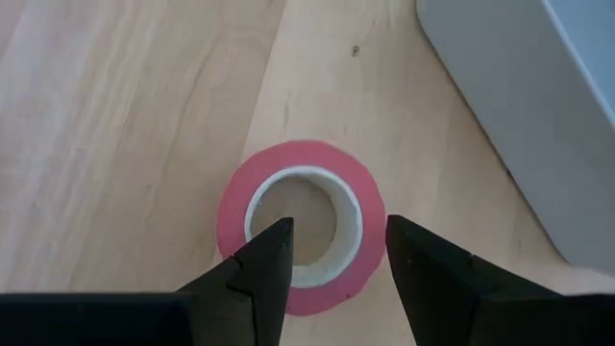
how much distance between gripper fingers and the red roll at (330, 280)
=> ~0.018 meters
